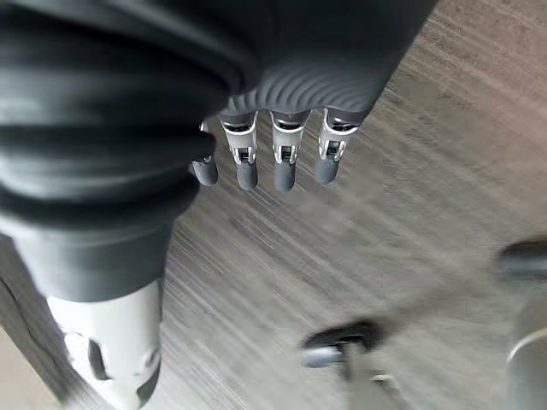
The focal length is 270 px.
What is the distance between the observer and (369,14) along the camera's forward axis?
70 millimetres

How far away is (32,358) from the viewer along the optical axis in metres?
1.217

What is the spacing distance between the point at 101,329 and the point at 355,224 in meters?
0.566

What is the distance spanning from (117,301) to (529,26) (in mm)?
662

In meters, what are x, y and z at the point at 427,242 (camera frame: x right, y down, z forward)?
(0.337, 0.049, 0.547)

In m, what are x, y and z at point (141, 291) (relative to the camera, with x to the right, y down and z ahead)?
(-0.033, 0.020, 0.075)

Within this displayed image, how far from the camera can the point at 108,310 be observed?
71 millimetres

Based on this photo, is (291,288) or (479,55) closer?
(479,55)

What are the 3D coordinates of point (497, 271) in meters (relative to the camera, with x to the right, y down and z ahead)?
(0.455, 0.102, 0.519)

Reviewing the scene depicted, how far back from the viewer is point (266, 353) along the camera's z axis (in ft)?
2.473

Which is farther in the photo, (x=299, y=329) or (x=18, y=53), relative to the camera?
(x=299, y=329)

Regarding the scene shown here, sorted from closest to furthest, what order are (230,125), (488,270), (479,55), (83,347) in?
(83,347), (230,125), (479,55), (488,270)

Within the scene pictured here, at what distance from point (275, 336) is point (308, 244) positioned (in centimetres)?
28.6

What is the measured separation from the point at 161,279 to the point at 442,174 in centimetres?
57.4

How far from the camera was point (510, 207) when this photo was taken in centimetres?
48.6

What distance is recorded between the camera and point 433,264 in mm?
554

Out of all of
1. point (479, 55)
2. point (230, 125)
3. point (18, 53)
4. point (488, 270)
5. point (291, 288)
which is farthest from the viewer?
point (291, 288)

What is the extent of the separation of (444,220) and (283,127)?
0.517m

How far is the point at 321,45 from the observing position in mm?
70

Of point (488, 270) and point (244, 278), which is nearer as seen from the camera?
point (488, 270)

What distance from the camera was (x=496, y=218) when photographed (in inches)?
19.63

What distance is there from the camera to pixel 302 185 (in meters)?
0.596

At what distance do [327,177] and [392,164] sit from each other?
0.395m
